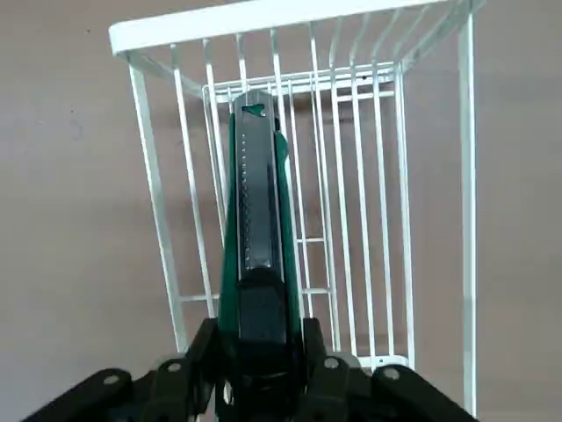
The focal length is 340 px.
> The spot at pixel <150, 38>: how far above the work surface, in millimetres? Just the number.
178
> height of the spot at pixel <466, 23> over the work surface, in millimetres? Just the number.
158
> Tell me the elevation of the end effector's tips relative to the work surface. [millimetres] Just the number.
200
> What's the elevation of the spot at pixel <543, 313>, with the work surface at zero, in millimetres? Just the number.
0
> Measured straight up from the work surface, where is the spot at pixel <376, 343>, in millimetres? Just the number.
0
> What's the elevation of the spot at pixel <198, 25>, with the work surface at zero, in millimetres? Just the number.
179
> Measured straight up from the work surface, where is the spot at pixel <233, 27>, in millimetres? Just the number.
179
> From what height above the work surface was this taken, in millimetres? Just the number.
343
